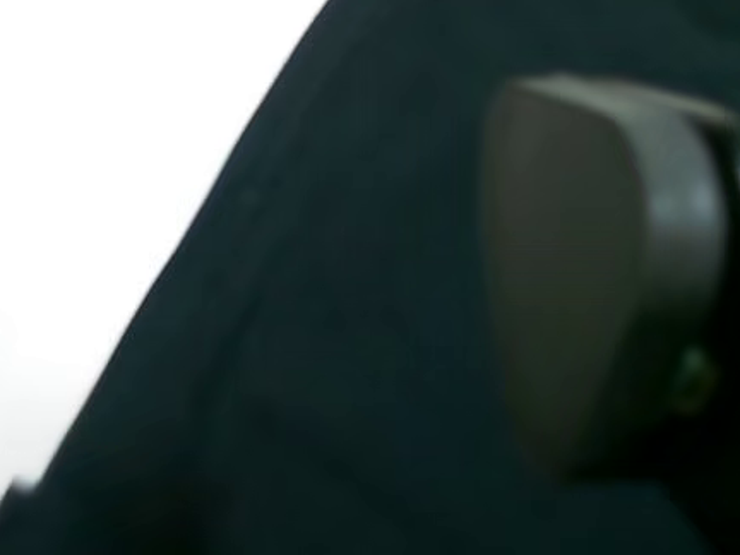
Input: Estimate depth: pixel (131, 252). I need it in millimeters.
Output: approx. 216 millimetres
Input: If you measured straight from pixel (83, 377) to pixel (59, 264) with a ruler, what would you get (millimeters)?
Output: approx. 27 millimetres
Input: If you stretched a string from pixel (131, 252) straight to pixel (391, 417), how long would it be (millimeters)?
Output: approx. 71 millimetres
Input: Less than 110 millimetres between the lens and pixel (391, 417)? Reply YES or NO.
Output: NO
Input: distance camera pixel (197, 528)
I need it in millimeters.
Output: approx. 185 millimetres
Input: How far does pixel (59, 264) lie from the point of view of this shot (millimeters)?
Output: approx. 209 millimetres
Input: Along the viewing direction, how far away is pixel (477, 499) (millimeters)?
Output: approx. 200 millimetres
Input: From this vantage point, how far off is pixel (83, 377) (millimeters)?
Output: approx. 205 millimetres
